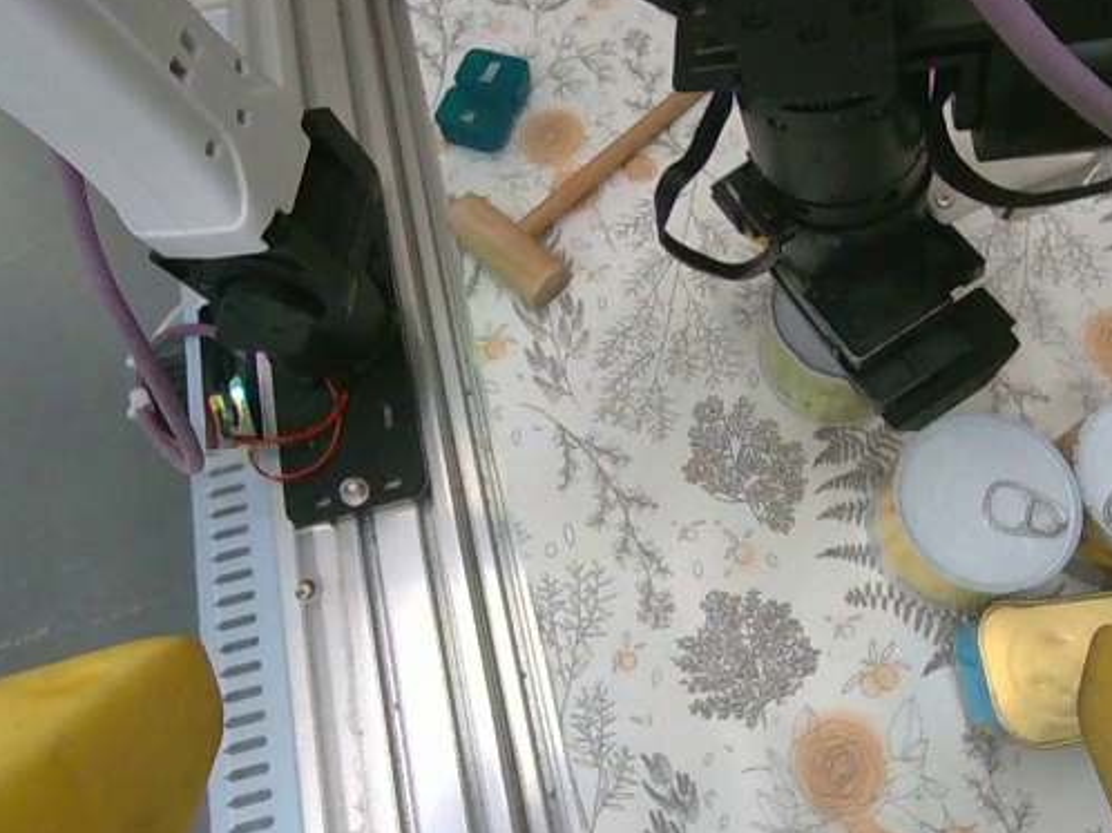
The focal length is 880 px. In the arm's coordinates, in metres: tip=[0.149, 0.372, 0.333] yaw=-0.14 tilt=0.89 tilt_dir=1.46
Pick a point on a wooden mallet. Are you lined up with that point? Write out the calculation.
Wooden mallet: at (557, 208)
Going straight down, the gripper lands at: (673, 741)
Offset right in the picture ≈ -0.057 m
Offset up in the picture ≈ 0.268 m
Picture right, in the arm's axes = (cos(yaw), sin(yaw)) = (cos(-0.14), sin(-0.14)) = (0.990, -0.140)
Picture up, in the arm's axes = (-sin(yaw), cos(yaw)) = (0.140, 0.990)
Move = offset right × picture right + offset up × picture up = -0.057 × (0.990, -0.140) + 0.268 × (0.140, 0.990) = (-0.019, 0.273) m
New position = tip + move = (0.149, 0.372) + (-0.019, 0.273) = (0.130, 0.645) m
Length of the move = √((-0.019)² + 0.273²) = 0.274 m
Lined up (within 0.02 m)? 0.274 ≥ 0.02, so no
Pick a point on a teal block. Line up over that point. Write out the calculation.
Teal block: at (481, 108)
Going straight down, the gripper lands at: (673, 741)
Offset right in the picture ≈ -0.101 m
Offset up in the picture ≈ 0.331 m
Picture right, in the arm's axes = (cos(yaw), sin(yaw)) = (cos(-0.14), sin(-0.14)) = (0.990, -0.140)
Picture up, in the arm's axes = (-sin(yaw), cos(yaw)) = (0.140, 0.990)
Move = offset right × picture right + offset up × picture up = -0.101 × (0.990, -0.140) + 0.331 × (0.140, 0.990) = (-0.054, 0.342) m
New position = tip + move = (0.149, 0.372) + (-0.054, 0.342) = (0.095, 0.714) m
Length of the move = √((-0.054)² + 0.342²) = 0.346 m
Already lined up (within 0.02 m)? 0.346 ≥ 0.02, so no
